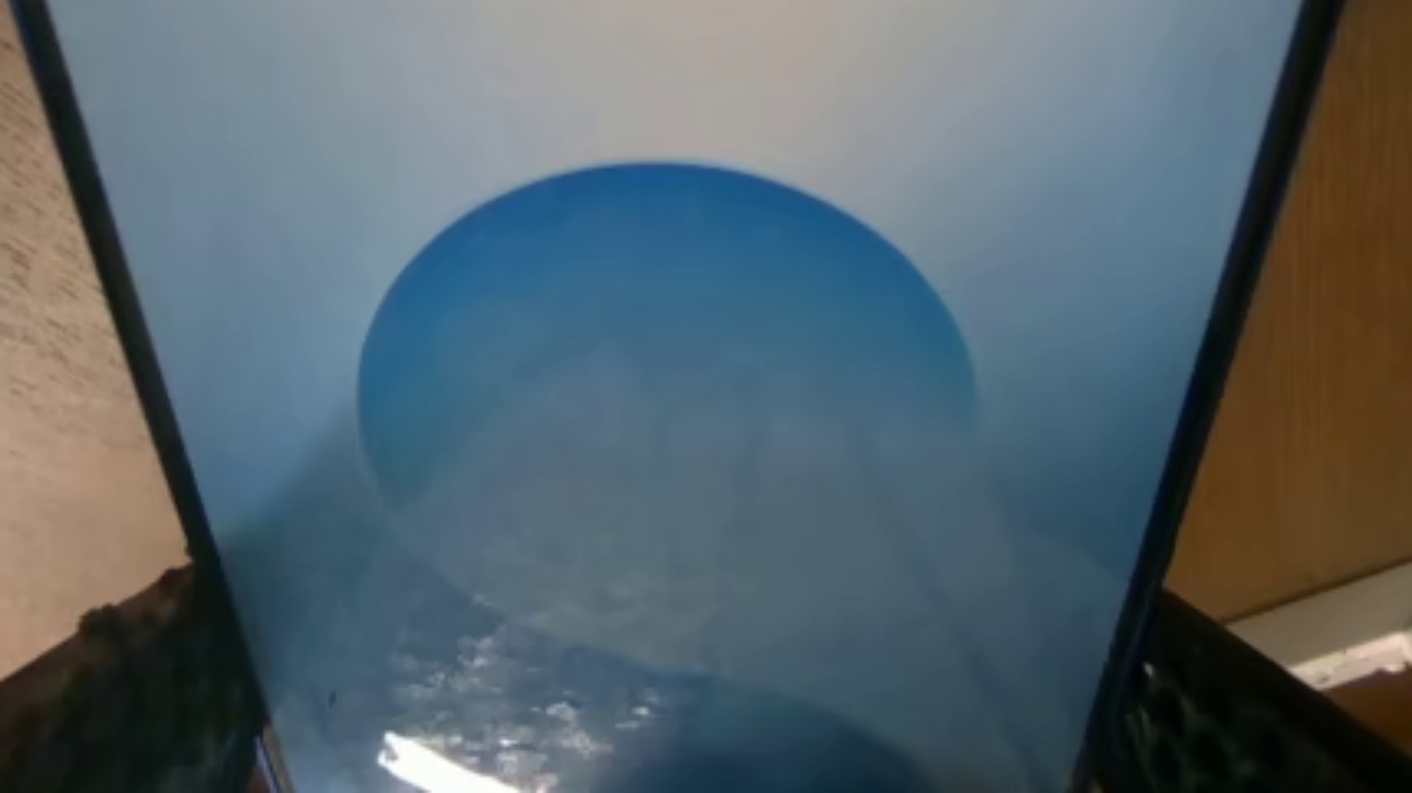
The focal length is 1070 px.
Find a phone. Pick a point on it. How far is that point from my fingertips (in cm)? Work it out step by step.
Where the fingertips would meet: pixel (685, 634), depth ~ 9.5 cm
Phone: pixel (676, 34), depth ~ 6.1 cm
Forward = object depth - fingertip depth = 6.1 - 9.5 = -3.4 cm
Right of the fingertips ~ 0.0 cm
Down from the fingertips ~ -4.6 cm
Straight-line distance = sqrt(forward**2 + right**2 + down**2) = sqrt((-3.4)**2 + 0.0**2 + (-4.6)**2) = 5.7 cm
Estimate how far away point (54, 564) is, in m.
0.26
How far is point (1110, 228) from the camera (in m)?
0.07
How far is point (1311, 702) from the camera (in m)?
0.07
